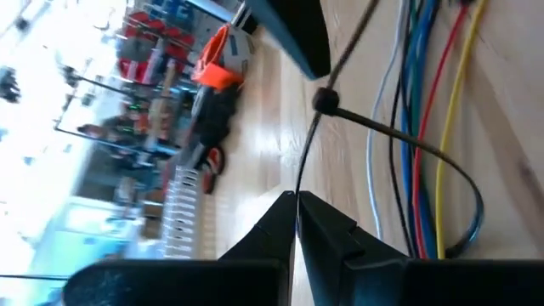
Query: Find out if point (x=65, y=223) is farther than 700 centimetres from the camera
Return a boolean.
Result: false
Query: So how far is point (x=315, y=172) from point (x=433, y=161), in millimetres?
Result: 95 millimetres
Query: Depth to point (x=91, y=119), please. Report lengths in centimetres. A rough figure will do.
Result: 311 centimetres
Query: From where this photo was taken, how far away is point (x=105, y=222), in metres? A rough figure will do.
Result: 3.18 metres
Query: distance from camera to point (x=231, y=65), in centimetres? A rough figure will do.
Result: 44 centimetres
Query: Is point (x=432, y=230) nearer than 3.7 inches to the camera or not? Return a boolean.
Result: false
